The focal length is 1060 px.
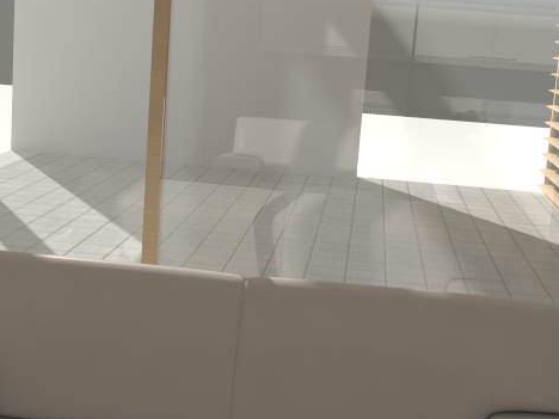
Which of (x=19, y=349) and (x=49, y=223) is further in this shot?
(x=49, y=223)

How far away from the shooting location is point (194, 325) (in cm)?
282

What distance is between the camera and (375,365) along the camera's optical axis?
277 cm

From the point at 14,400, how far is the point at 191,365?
19.1 inches

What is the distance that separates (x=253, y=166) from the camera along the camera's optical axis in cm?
361

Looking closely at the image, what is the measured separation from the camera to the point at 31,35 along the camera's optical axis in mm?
3629

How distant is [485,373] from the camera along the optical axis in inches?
108

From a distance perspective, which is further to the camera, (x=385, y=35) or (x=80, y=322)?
(x=385, y=35)

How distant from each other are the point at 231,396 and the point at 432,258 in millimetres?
1099

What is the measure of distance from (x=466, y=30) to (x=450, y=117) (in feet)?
0.94

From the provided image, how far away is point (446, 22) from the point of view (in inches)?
137

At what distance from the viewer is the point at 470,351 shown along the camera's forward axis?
109 inches

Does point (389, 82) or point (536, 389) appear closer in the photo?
point (536, 389)

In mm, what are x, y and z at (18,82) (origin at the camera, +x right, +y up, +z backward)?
(-904, 438, -3662)

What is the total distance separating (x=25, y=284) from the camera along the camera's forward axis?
9.45ft

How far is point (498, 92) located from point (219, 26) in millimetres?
950

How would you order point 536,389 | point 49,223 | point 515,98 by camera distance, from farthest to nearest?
1. point 49,223
2. point 515,98
3. point 536,389

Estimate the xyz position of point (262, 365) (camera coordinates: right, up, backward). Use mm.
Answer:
(-46, -413, -2789)

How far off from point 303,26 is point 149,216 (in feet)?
2.75

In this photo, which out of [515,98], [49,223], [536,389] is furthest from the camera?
[49,223]

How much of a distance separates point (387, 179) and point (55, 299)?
1254 mm

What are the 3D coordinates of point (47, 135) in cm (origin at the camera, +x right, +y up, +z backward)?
(-81, 26, -368)

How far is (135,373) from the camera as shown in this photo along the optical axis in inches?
111
